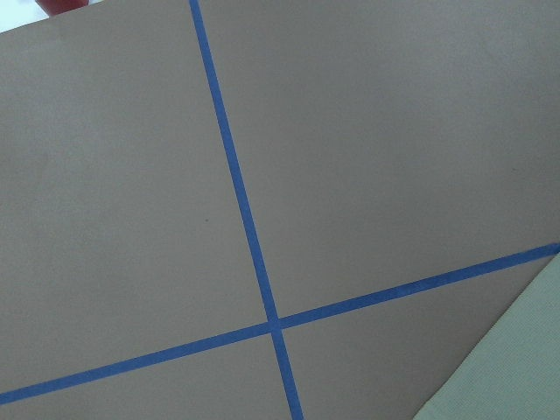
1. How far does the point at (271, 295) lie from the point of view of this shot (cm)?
Approx. 37.8 centimetres.
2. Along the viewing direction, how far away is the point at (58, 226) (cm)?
Approx. 41.1 centimetres.
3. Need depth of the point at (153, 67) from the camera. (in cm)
Approx. 44.1 centimetres.
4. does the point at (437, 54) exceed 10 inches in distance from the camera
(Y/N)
Y.
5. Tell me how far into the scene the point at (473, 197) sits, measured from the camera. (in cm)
Approx. 38.2 centimetres.
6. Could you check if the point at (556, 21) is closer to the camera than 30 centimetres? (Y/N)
N.
